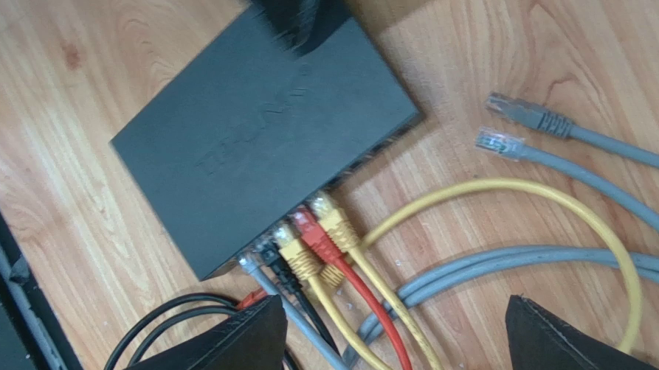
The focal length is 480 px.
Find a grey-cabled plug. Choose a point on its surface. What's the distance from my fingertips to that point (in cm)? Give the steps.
Where the fingertips would meet: pixel (394, 307), depth ≈ 14.9 cm
Grey-cabled plug: pixel (528, 114), depth ≈ 23.2 cm
Forward = object depth - fingertip depth = 23.2 - 14.9 = 8.3 cm
Right of the fingertips ≈ 6.5 cm
Down from the fingertips ≈ -8.5 cm
Total distance = √(forward² + right² + down²) = √(8.3² + 6.5² + (-8.5)²) = 13.5 cm
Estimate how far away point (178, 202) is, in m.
0.27
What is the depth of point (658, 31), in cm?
22.5
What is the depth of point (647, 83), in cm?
22.9
